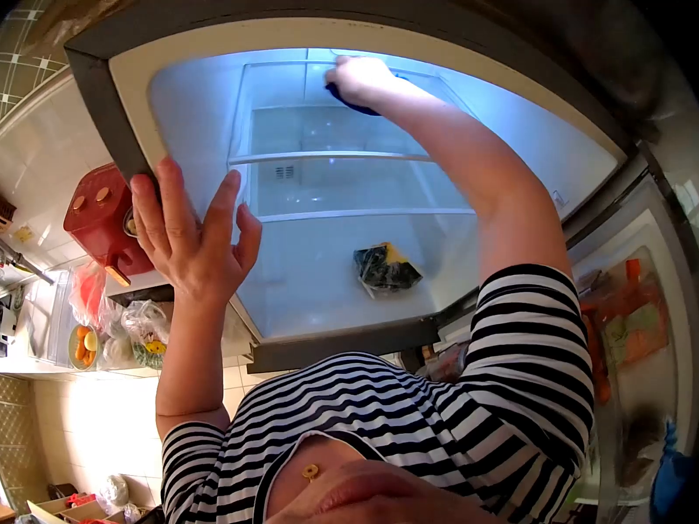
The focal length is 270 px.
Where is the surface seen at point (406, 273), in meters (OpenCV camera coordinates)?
(0.137, 0.026, 0.632)

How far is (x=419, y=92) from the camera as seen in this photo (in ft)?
0.91

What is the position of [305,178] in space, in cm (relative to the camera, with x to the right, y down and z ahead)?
(-12.9, -25.4, 78.1)

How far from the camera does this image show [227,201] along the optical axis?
0.19 metres

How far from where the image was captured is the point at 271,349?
59.8cm

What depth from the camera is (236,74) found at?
360mm

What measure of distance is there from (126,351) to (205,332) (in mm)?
900

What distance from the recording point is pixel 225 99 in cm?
30.9

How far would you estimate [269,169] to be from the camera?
0.73m

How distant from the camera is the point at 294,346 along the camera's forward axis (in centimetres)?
60.5

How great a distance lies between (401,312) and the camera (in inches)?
31.64

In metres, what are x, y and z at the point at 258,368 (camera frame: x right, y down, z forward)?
(-0.215, 0.253, 0.577)

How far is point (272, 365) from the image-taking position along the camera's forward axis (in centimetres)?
56.9
